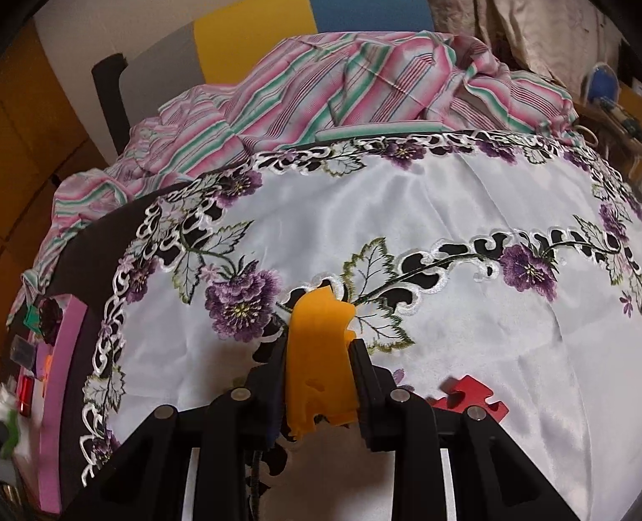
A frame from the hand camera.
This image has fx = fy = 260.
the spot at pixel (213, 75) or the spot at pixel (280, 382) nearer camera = the spot at pixel (280, 382)
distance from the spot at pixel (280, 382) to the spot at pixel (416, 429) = 2.0 inches
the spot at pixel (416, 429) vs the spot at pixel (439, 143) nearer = the spot at pixel (416, 429)
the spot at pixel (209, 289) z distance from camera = 8.0 inches
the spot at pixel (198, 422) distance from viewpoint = 2.5 inches
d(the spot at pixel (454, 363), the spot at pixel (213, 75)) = 36.4 inches
